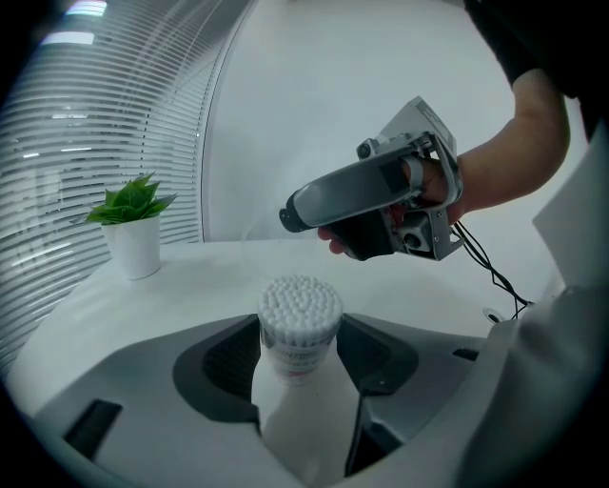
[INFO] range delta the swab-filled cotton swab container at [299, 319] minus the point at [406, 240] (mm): -46
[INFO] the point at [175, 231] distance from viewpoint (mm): 426
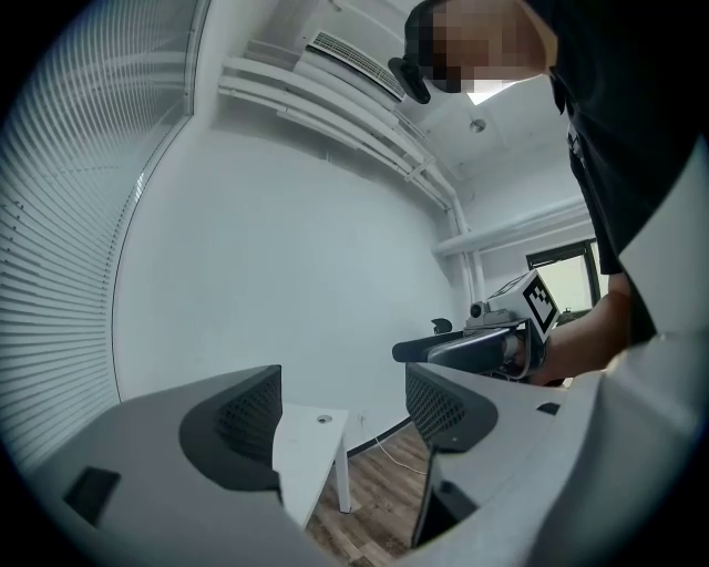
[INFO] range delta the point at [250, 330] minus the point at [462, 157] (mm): -922
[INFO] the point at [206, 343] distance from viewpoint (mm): 689
